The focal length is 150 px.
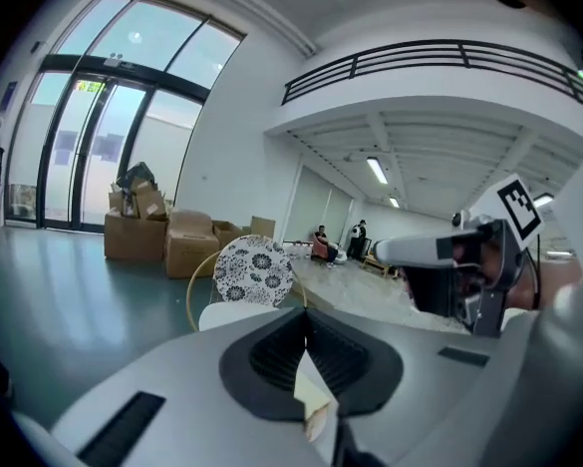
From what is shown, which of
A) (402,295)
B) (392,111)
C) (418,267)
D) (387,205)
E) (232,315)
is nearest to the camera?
(418,267)

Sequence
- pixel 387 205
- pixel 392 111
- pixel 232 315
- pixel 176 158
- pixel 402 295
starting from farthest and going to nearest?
1. pixel 387 205
2. pixel 402 295
3. pixel 176 158
4. pixel 392 111
5. pixel 232 315

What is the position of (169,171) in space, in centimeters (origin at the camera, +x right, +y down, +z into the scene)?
(-203.1, -103.3, 203.6)

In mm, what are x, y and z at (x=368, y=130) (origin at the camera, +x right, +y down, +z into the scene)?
(1218, -1678, 1975)

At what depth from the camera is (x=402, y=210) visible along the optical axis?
15.729ft

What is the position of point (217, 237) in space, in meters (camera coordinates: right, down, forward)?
(-0.913, 0.055, 1.768)

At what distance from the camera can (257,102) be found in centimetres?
233.8

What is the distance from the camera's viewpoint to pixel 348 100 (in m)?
1.38

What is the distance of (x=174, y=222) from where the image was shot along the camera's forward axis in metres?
1.60

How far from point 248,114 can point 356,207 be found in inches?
184.13

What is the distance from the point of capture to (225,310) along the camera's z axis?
0.62 m

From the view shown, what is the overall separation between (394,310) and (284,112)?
14.300 feet

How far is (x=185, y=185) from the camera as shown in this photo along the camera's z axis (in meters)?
2.11

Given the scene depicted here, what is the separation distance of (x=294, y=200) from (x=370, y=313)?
2.95 meters

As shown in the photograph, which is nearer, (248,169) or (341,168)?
(248,169)

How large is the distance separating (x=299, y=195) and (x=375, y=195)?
124.05 inches

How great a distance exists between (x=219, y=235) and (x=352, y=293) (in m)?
2.77

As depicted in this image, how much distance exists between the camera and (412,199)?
389.6 cm

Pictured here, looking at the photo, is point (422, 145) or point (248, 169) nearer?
point (422, 145)

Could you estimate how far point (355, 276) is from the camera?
393.0cm

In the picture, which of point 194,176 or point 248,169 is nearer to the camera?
point 194,176

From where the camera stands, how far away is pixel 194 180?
7.139 ft

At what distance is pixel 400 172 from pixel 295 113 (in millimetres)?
2549
